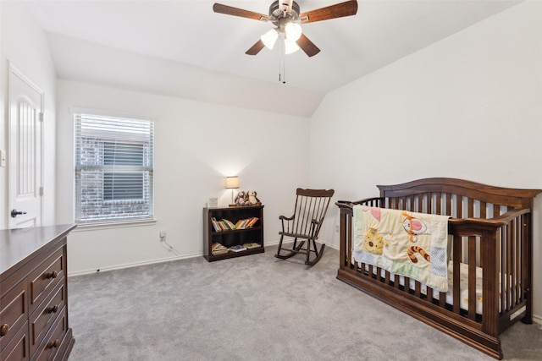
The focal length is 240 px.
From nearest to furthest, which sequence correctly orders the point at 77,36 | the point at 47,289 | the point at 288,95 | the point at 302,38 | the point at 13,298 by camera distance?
the point at 13,298 → the point at 47,289 → the point at 302,38 → the point at 77,36 → the point at 288,95

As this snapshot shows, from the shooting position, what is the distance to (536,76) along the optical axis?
1.98 meters

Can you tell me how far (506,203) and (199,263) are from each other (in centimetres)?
336

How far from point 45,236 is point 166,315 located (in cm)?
121

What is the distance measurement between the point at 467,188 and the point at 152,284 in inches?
133

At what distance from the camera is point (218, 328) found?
190 centimetres

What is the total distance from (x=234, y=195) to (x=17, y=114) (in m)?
2.56

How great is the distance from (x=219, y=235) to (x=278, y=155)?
1.70 m

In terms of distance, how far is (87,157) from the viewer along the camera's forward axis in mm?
3047

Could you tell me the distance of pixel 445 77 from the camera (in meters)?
2.57

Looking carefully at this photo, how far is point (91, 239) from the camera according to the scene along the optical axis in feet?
9.89

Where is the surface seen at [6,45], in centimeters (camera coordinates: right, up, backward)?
(-191, 98, -176)

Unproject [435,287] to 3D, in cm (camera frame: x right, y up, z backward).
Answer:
(128, -83, -189)

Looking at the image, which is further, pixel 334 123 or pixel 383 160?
pixel 334 123

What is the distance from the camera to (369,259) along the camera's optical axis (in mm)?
2424

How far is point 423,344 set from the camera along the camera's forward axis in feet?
5.62

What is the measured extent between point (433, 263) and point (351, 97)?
8.58ft

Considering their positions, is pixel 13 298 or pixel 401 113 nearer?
pixel 13 298

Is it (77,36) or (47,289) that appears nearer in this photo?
(47,289)

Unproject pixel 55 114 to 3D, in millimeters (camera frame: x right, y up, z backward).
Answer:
(-2472, 758, -2797)

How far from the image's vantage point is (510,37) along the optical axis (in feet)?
6.94

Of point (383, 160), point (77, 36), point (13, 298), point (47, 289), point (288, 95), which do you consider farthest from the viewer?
point (288, 95)

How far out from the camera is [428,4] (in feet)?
6.82
